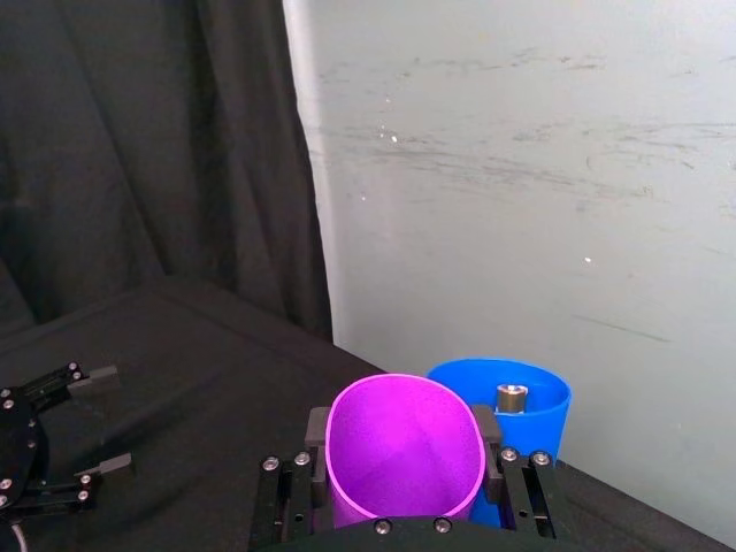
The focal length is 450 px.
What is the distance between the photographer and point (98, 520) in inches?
14.48

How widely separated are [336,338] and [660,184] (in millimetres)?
773

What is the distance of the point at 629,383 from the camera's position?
24.69 inches

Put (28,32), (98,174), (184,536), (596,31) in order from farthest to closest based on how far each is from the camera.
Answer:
(98,174)
(28,32)
(596,31)
(184,536)

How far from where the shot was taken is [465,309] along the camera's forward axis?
30.86 inches

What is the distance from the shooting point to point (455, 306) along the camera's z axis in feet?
2.61

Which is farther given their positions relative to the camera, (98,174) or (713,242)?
(98,174)

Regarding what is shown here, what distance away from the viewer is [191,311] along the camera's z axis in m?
0.67

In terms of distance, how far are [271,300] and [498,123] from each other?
55.0 centimetres

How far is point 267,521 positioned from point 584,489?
314 mm

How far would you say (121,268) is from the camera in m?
0.75

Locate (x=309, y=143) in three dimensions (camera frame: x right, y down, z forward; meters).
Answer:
(-0.108, -0.254, 0.858)

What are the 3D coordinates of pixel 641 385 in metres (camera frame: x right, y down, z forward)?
(0.376, 0.150, 0.617)

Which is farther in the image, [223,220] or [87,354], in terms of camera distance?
[223,220]

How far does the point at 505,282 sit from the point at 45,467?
1.975 feet

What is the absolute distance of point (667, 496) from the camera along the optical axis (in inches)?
25.85

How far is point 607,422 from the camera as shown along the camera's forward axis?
678 millimetres

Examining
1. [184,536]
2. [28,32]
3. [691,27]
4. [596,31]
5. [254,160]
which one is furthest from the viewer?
[254,160]

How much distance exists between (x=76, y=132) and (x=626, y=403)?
87.7 cm

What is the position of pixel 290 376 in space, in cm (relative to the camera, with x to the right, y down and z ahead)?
(-8.7, 11.3, 51.4)

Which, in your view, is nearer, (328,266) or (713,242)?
(713,242)

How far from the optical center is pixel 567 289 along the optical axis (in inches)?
25.03

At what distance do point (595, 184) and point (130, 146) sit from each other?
2.181ft
